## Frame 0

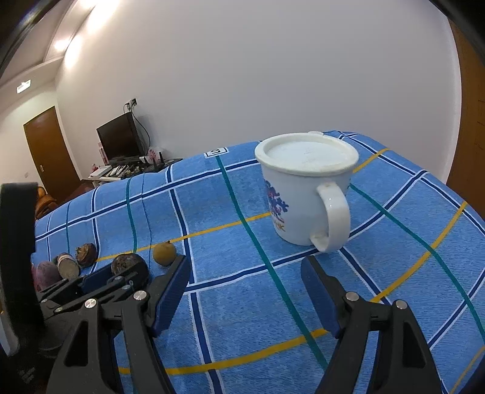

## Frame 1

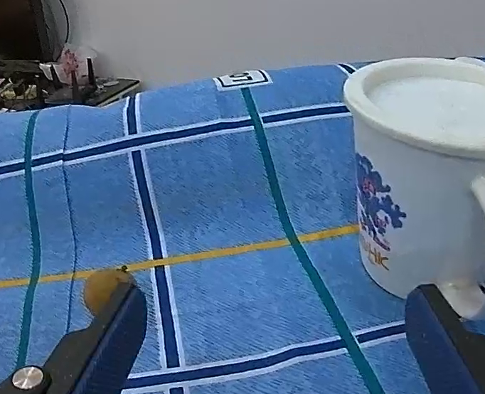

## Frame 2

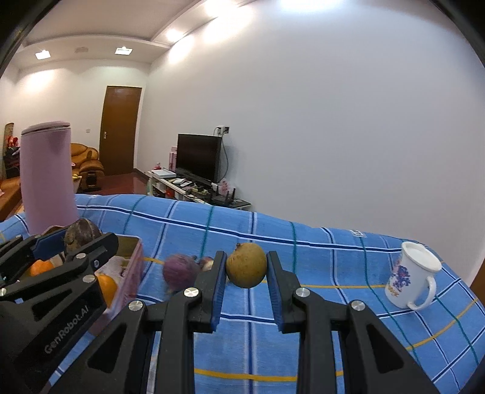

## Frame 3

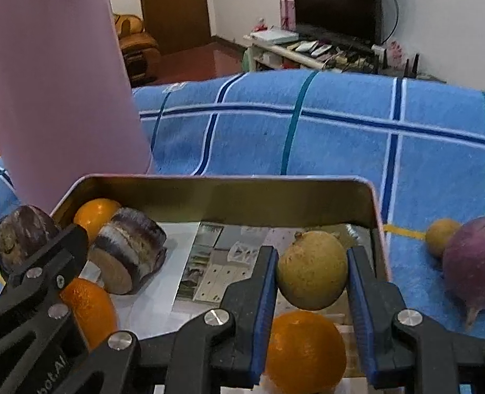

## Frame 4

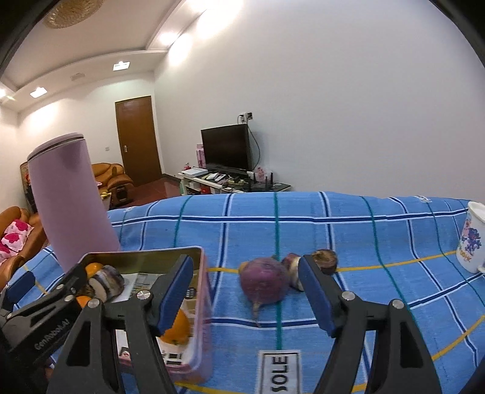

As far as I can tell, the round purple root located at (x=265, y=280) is 17 cm from the camera.
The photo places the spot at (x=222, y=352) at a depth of 14 cm.
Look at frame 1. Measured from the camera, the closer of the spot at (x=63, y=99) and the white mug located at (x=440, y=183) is the white mug located at (x=440, y=183).
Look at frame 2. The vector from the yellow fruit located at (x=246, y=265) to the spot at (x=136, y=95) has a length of 480 cm.
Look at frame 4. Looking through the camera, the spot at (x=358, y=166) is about 108 cm away.
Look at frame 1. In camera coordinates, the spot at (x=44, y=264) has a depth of 25 cm.
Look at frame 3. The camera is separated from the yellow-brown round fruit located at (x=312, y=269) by 10 cm.
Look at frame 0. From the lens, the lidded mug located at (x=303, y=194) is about 15 cm away.
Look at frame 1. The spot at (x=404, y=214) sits 17 cm from the camera.
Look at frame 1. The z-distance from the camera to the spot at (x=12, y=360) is 19 cm.
